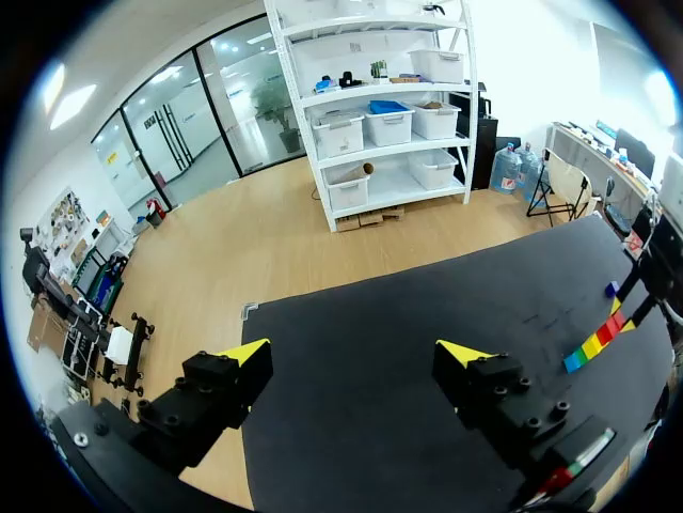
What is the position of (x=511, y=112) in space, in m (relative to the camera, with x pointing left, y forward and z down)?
(-1.574, 1.409, -1.457)

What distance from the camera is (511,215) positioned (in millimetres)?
1463

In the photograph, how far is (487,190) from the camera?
67.55 inches

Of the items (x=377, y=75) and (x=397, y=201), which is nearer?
(x=377, y=75)

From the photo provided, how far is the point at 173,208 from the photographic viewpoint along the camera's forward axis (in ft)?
8.583

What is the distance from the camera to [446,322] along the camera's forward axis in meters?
0.348

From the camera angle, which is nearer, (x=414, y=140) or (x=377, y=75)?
(x=377, y=75)

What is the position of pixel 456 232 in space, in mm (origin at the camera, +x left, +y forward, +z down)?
(-739, 1455, -203)

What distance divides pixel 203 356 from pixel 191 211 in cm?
317.4

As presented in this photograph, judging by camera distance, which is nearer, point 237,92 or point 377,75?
point 377,75

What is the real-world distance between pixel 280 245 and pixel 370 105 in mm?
1218

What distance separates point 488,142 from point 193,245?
2.855 meters

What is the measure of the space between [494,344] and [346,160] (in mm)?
1258

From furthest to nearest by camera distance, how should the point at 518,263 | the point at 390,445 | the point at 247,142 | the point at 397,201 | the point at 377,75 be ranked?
the point at 247,142
the point at 397,201
the point at 377,75
the point at 518,263
the point at 390,445

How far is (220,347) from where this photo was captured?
1136 millimetres

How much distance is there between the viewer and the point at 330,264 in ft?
4.775

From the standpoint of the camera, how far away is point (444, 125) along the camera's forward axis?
118.6 centimetres

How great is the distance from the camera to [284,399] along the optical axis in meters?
0.299

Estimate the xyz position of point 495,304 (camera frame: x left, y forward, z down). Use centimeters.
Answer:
(-26.6, 34.7, 7.9)

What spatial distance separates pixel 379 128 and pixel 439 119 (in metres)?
0.411

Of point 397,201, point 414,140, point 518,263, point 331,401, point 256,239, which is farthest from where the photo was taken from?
point 256,239

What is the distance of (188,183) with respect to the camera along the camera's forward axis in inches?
99.85

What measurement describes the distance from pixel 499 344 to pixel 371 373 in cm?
22.1
